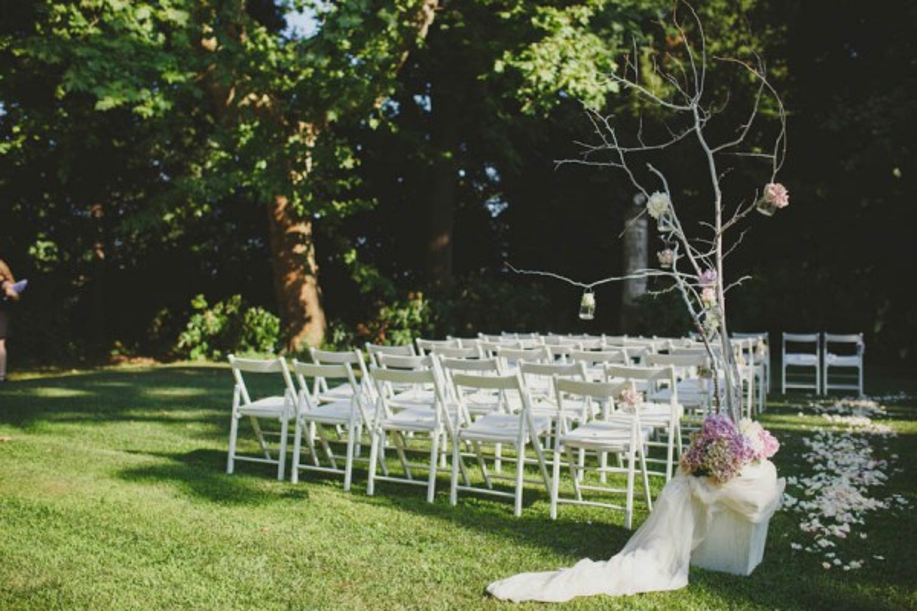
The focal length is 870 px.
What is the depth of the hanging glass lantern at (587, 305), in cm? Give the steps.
Endpoints: (590, 290), (585, 320)
True span ≈ 18.3 cm
Span in the image = sqrt((590 - 585)^2 + (320 - 290)^2) = 30 px
Depth = focal length * true span / span in the image = 870 * 18.3 / 30 = 530.7 cm
